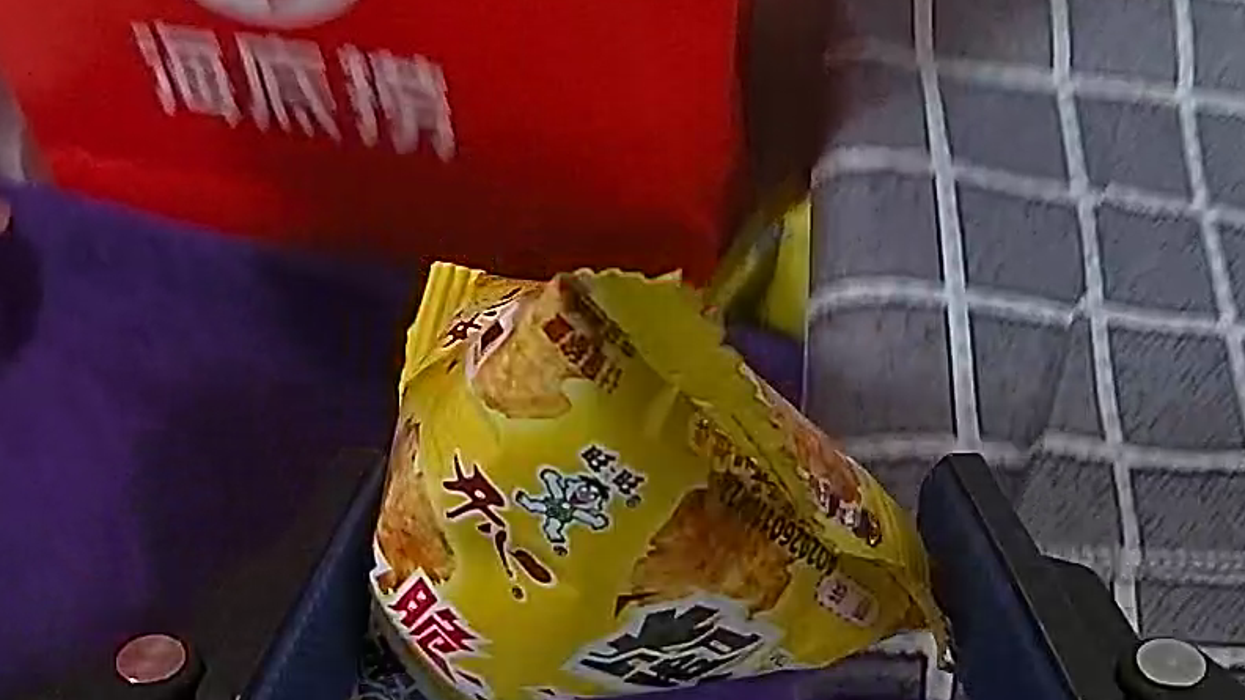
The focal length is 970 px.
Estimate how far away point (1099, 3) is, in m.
0.271
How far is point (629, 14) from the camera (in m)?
0.200
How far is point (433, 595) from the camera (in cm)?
8.7
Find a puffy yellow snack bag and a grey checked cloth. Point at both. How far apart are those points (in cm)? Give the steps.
Puffy yellow snack bag: pixel (605, 513), depth ≈ 8.4 cm
Grey checked cloth: pixel (1198, 236), depth ≈ 24.1 cm
Difference in the image plane ≈ 15.5 cm
Depth difference = 24.1 - 8.4 = 15.7 cm
Straight-line distance = √(difference in the image plane² + depth difference²) = √(15.5² + 15.7²) = 22.1 cm
